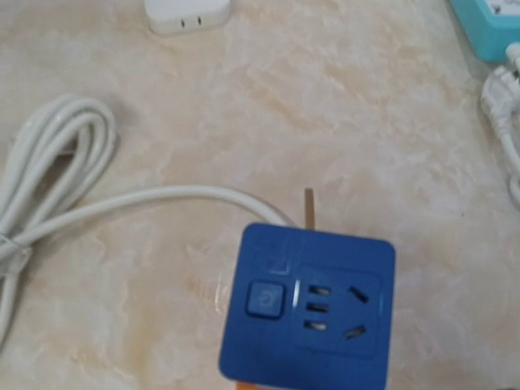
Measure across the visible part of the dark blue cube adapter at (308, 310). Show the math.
Actual size ≈ 5.8 cm
Endpoints: (231, 300), (390, 322)
Size in the image = √((390 - 231)² + (322 - 300)²) = 161 px
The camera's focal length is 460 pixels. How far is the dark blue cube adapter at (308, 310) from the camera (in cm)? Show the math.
Distance = focal length × actual size / size in the image = 460 × 5.8 / 161 = 16.6 cm
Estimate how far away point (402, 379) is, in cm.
23.3
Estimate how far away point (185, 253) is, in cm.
26.0
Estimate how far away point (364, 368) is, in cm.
15.0
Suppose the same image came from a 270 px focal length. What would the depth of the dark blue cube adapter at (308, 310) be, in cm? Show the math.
Distance = focal length × actual size / size in the image = 270 × 5.8 / 161 = 9.7 cm
